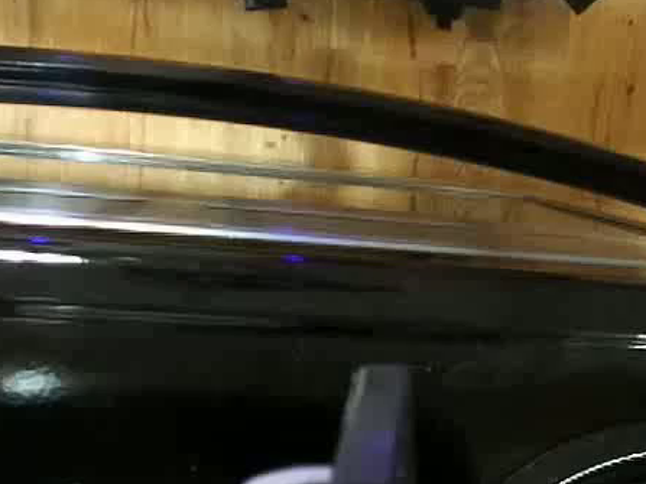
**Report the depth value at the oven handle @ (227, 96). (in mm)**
458

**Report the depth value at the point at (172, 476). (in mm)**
401

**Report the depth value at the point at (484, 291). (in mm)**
401

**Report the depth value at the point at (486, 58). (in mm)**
1305

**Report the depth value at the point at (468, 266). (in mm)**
403

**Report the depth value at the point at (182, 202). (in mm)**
449

